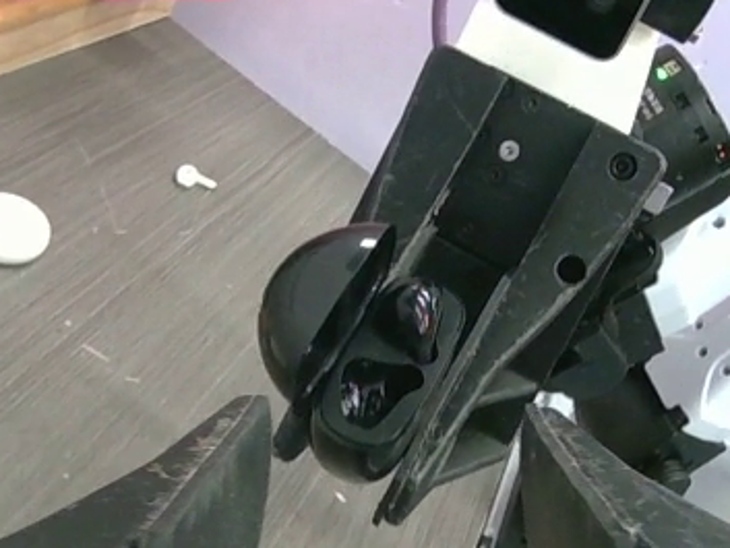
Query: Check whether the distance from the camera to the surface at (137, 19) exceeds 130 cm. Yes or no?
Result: No
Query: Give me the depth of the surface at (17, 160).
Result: About 0.557 m.
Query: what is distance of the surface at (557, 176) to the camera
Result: Estimated at 0.230 m.
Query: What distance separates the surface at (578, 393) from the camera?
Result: That's 0.357 m.
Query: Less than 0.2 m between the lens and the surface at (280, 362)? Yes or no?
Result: Yes
